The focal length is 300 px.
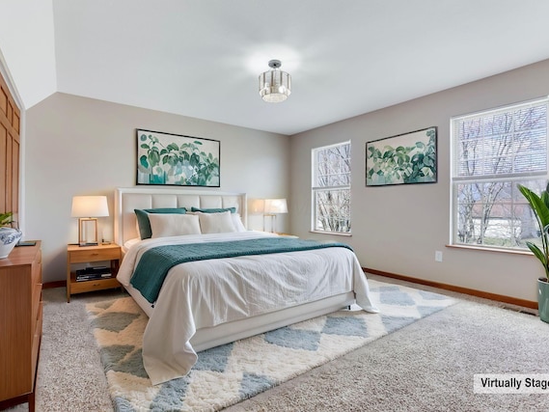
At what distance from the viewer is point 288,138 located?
237 inches

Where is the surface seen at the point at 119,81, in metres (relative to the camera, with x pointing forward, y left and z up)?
(3.39, 1.77, 1.42)

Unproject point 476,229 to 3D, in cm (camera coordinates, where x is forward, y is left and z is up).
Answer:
(352, -241, -28)

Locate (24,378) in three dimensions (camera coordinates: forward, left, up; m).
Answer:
(1.45, 1.22, -0.84)

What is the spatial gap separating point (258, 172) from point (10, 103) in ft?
11.5

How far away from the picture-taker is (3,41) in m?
2.24

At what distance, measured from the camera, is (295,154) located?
19.4 feet

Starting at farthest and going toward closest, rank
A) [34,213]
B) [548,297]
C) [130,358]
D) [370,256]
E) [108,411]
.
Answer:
[370,256]
[34,213]
[548,297]
[130,358]
[108,411]

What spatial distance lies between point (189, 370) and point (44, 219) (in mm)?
2992

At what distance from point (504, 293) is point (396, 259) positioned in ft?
4.28

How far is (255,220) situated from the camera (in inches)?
215

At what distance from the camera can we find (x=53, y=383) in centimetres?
179

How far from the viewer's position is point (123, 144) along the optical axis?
13.6 ft

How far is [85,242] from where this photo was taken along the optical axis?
378 centimetres

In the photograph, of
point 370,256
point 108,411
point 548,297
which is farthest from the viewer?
point 370,256

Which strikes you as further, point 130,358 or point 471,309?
point 471,309

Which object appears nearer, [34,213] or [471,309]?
[471,309]

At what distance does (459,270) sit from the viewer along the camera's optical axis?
11.7 feet

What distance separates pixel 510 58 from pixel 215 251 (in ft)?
11.1

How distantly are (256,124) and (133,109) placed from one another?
76.9 inches

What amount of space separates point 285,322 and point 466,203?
8.83 feet

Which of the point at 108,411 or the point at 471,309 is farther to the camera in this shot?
the point at 471,309

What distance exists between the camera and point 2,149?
2510 mm
